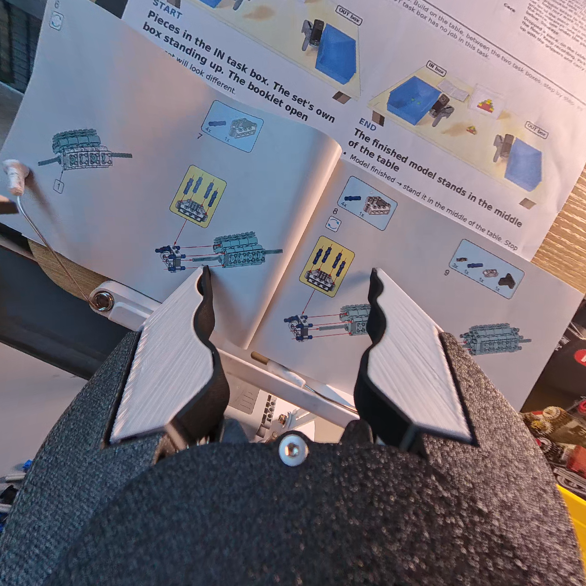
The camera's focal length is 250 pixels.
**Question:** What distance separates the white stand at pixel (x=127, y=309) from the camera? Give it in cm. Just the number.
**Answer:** 13

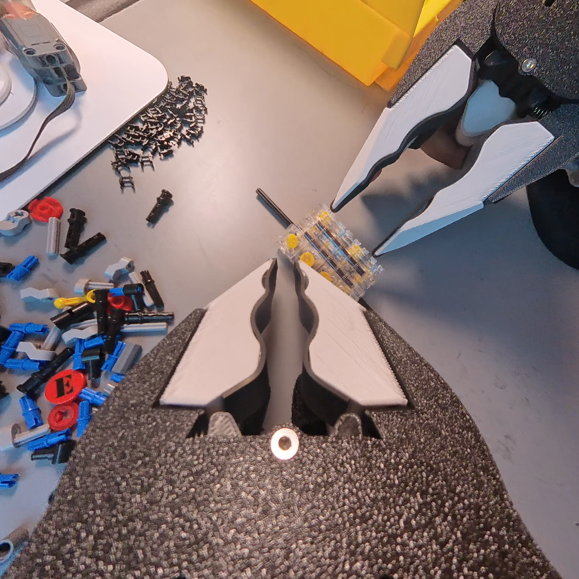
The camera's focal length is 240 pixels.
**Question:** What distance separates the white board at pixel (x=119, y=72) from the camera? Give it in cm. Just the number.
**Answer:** 19

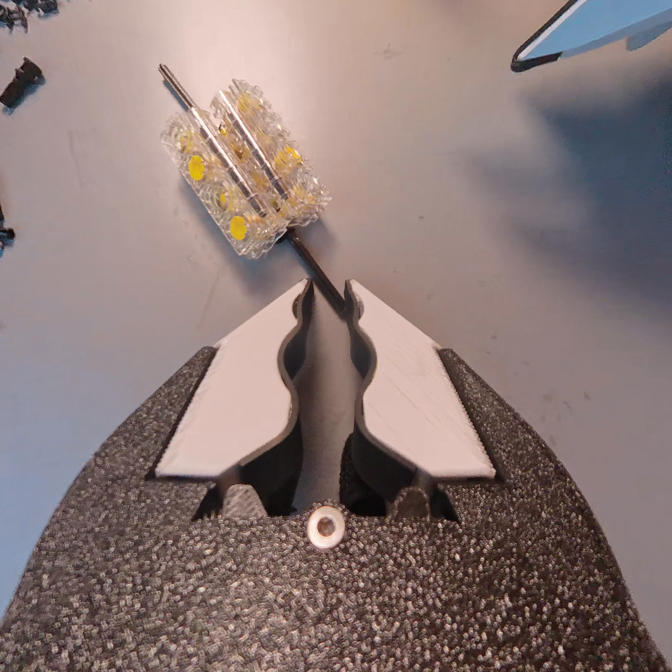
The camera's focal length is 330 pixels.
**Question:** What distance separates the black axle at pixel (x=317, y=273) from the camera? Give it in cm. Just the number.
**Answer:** 15

